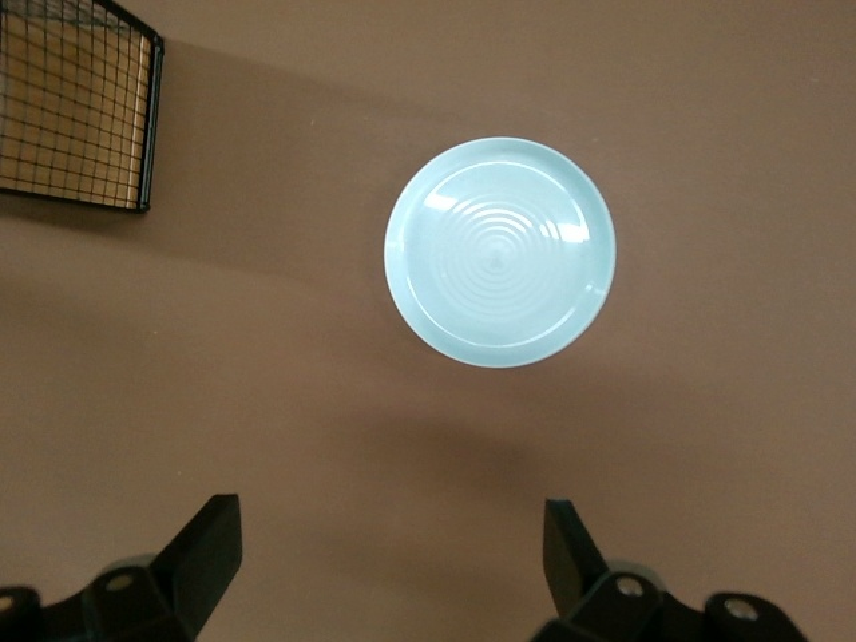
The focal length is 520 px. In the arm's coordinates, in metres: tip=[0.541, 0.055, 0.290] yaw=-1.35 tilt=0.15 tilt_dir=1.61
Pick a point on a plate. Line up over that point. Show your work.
Plate: pixel (499, 254)
Spot straight below the gripper: (463, 363)
Error right in the image: about 0.031 m
Error up in the image: about 0.091 m
Image right, in the arm's axes = (cos(yaw), sin(yaw)) = (cos(-1.35), sin(-1.35)) = (0.219, -0.976)
Image up, in the arm's axes = (-sin(yaw), cos(yaw)) = (0.976, 0.219)
Move = error right * image right + error up * image up = 0.031 * (0.219, -0.976) + 0.091 * (0.976, 0.219) = (0.096, -0.010) m
Target = tip + move = (0.541, 0.055) + (0.096, -0.010) = (0.637, 0.045) m
Distance to move = sqrt(0.096^2 + (-0.010)^2) = 0.097 m
Lined up before moving (within 0.02 m)? 0.097 >= 0.02, so no
